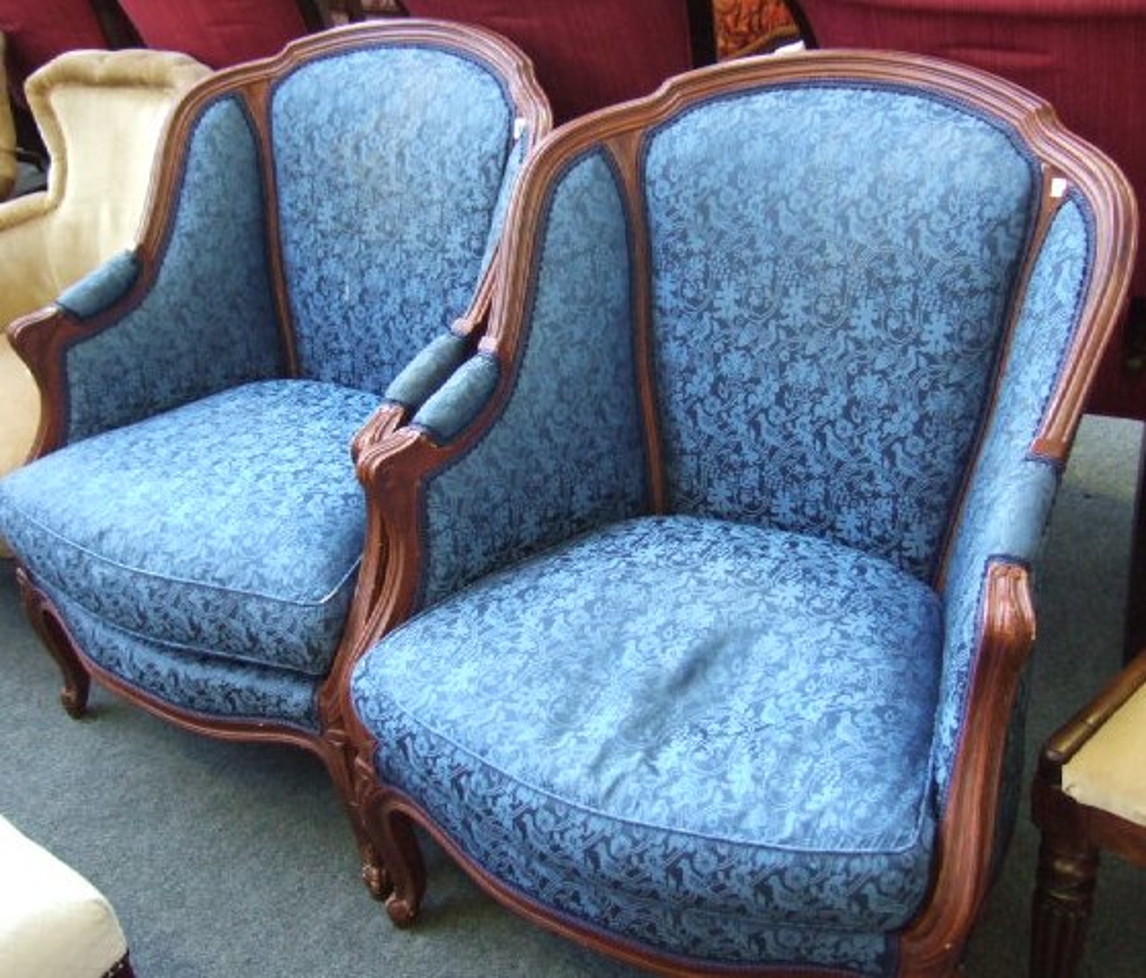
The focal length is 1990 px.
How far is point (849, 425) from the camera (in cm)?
203.1
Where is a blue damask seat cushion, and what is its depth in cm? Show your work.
Location: (681, 735)
Endpoints: (353, 677), (927, 784)
Size in pixels = √((927 - 353)² + (784 - 677)²) = 584 px
Real size ≈ 53.7 cm
Distance = focal length · real size / size in pixels = 1990 · 53.7 / 584 = 183.0 cm
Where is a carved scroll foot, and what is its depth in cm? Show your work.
Location: (56, 646)
Endpoints: (21, 568), (85, 712)
Size in pixels = √((85 - 21)² + (712 - 568)²) = 158 px
Real size ≈ 19.8 cm
Distance = focal length · real size / size in pixels = 1990 · 19.8 / 158 = 249.4 cm
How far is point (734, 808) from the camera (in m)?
1.724
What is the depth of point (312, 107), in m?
2.463
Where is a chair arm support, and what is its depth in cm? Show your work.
Location: (976, 771)
Endpoints: (935, 972), (1013, 562)
Size in pixels = √((1013 - 935)² + (972 - 562)²) = 417 px
Real size ≈ 35.0 cm
Distance = focal length · real size / size in pixels = 1990 · 35.0 / 417 = 167.0 cm
